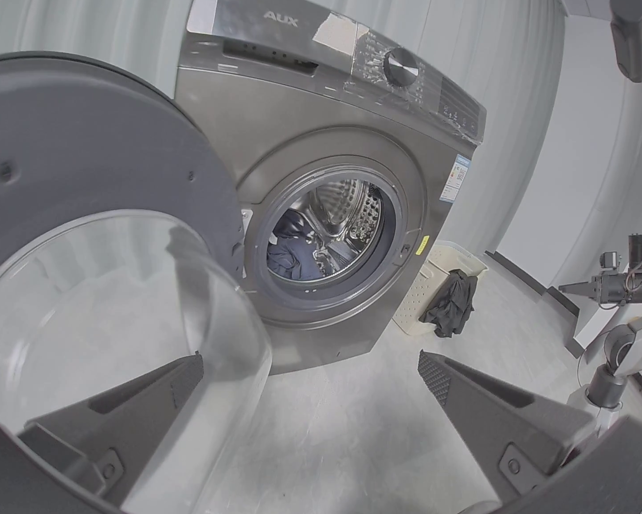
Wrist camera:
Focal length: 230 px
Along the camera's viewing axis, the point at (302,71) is 238mm out.
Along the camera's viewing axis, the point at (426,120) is 346mm out.
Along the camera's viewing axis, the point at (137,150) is 100mm out.
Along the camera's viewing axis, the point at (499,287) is 1654mm out.
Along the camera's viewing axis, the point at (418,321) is 893mm out.
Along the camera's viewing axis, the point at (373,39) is 241mm out.
